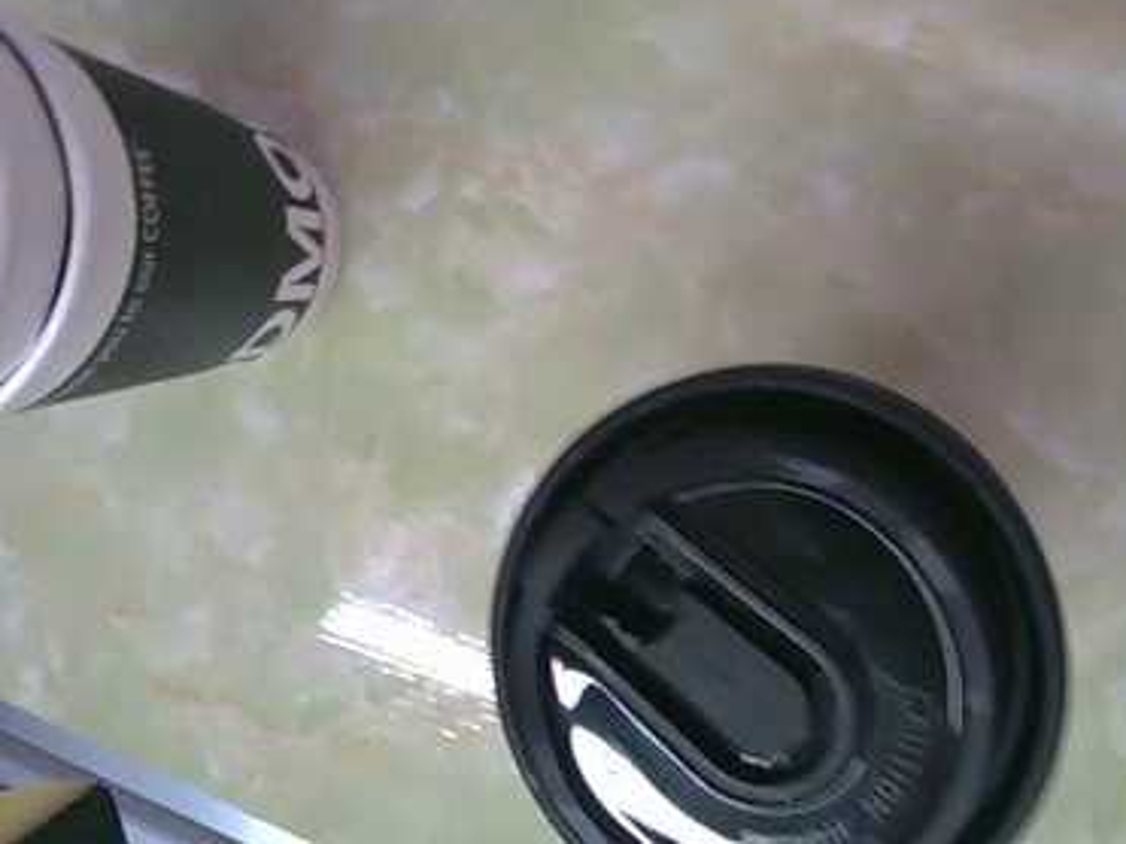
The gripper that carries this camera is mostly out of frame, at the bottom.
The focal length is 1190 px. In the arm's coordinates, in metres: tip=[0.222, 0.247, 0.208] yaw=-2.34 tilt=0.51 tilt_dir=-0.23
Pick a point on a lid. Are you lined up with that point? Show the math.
Lid: pixel (778, 696)
Spot straight below the gripper: (854, 624)
Gap right in the image ≈ -0.010 m
Gap up in the image ≈ -0.010 m
Image right, in the arm's axes = (cos(yaw), sin(yaw)) = (cos(-2.34), sin(-2.34)) = (-0.696, -0.718)
Image up, in the arm's axes = (-sin(yaw), cos(yaw)) = (0.718, -0.696)
Move = gap right × image right + gap up × image up = -0.010 × (-0.696, -0.718) + (-0.010) × (0.718, -0.696) = (0.000, 0.014) m
New position = tip + move = (0.222, 0.247) + (0.000, 0.014) = (0.222, 0.261) m
Length of the move = √(0.000² + 0.014²) = 0.014 m
Lined up (within 0.02 m)? 0.014 < 0.02, so yes
